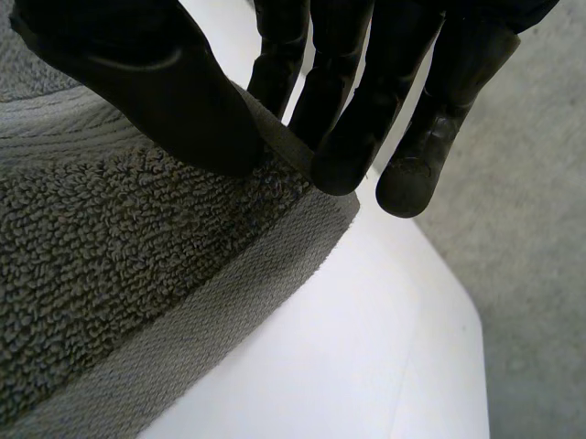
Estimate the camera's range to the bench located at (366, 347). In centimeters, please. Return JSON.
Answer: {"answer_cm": 28.3}
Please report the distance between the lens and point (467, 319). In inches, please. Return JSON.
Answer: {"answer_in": 19.5}
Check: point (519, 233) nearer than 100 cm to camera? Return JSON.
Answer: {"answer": true}
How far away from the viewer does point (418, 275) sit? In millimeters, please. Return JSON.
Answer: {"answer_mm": 454}
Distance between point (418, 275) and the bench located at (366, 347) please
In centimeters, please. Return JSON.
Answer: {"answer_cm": 20.1}
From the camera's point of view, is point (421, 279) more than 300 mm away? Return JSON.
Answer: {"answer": true}
